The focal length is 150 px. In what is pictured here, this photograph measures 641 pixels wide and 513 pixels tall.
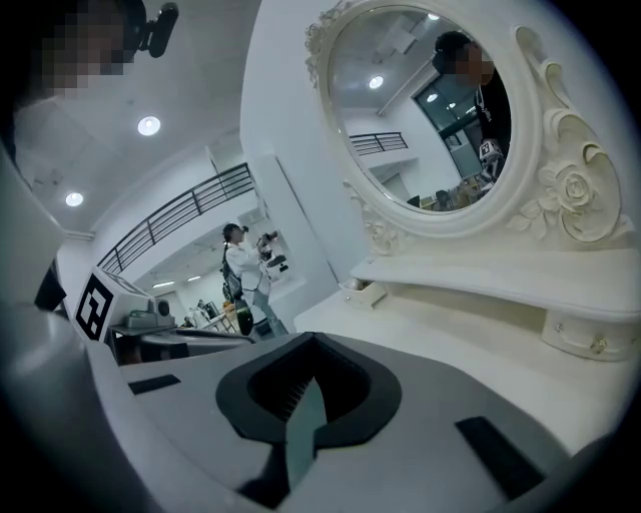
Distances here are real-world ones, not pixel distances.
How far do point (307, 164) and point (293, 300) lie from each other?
1.004 m

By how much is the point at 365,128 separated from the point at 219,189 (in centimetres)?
412.6

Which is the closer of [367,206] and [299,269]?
[367,206]

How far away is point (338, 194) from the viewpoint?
2.289 feet

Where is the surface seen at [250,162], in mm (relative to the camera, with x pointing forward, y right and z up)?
(1140, -607, 834)

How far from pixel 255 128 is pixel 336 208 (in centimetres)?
152.7

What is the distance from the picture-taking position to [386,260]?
51.0 cm

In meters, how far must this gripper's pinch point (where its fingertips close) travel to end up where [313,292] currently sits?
1.183

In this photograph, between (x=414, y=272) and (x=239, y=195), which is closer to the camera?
(x=414, y=272)

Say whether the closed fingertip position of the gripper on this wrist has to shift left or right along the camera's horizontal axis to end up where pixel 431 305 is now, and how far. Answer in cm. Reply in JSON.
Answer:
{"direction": "right", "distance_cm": 28.9}

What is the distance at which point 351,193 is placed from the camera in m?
0.534

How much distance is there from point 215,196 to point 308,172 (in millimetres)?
3630

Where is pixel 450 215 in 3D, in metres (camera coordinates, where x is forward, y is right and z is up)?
(0.272, 0.293, 0.093)

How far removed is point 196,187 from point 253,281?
3.474 meters

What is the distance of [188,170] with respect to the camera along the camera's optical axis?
3.102 meters

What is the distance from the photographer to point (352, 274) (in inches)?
22.76

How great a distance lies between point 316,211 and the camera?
102.6 cm

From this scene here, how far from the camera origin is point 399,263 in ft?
1.432

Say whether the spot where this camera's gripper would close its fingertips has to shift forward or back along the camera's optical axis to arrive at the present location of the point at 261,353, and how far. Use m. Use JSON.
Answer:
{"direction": "back", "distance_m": 0.032}

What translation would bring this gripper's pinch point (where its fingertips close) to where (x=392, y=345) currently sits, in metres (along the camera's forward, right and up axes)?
(0.173, 0.162, -0.135)

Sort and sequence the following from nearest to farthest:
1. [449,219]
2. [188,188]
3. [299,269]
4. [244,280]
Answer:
[449,219] → [299,269] → [244,280] → [188,188]

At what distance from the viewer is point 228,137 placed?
3.329 metres

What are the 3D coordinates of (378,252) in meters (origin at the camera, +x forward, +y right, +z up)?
(0.567, 0.227, 0.017)

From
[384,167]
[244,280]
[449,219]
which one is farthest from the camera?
[244,280]

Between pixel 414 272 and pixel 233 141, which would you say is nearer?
pixel 414 272

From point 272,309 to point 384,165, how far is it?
1.204 metres

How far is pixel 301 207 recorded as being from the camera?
1.244 m
